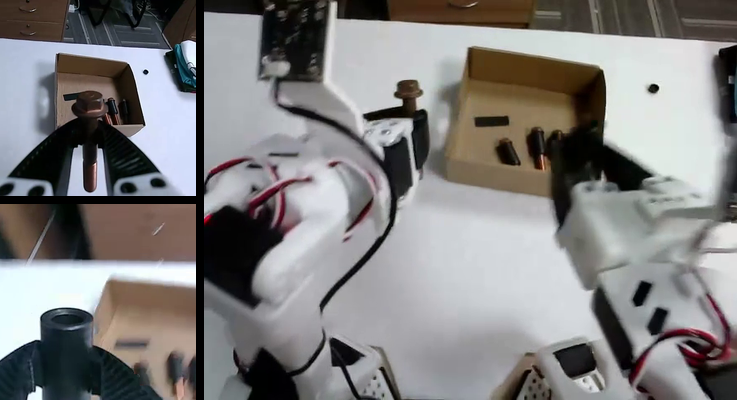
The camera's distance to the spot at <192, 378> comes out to 42.7 centimeters.
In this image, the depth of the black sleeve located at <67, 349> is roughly 12.6 centimeters.
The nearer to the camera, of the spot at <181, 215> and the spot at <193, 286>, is the spot at <193, 286>.
